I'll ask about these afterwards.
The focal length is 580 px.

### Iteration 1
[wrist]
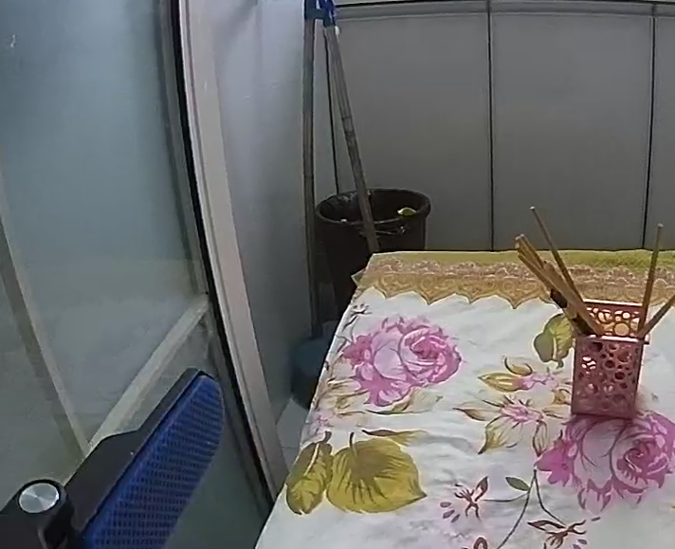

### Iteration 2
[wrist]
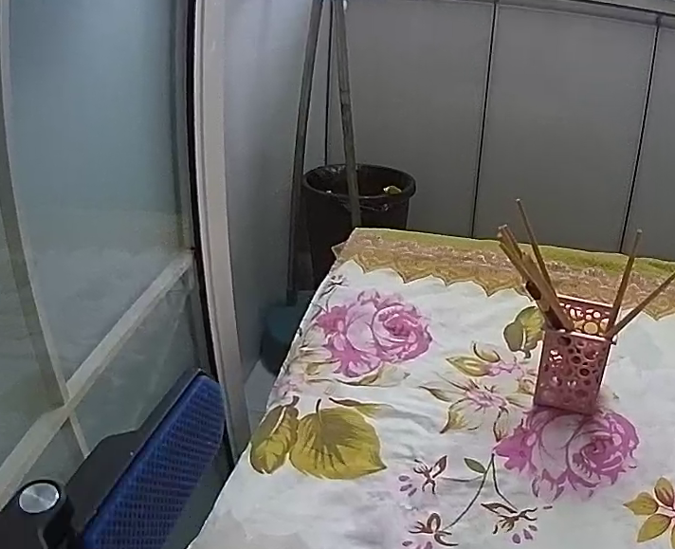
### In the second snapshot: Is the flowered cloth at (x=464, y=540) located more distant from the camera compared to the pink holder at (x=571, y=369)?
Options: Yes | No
No

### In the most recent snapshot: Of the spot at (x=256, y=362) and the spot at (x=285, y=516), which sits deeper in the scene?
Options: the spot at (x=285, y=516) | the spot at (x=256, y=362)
the spot at (x=256, y=362)

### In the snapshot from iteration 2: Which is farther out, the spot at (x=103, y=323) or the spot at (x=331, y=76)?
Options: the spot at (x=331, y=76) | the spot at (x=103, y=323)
the spot at (x=331, y=76)

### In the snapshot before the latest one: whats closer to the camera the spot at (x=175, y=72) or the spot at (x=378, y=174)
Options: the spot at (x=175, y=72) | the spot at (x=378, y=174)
the spot at (x=175, y=72)

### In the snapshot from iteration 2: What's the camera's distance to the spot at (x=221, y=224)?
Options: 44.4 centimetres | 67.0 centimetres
67.0 centimetres

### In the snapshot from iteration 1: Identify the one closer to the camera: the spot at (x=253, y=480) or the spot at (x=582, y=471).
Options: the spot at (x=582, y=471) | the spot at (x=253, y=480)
the spot at (x=582, y=471)

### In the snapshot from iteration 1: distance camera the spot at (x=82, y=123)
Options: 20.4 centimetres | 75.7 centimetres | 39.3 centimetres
39.3 centimetres

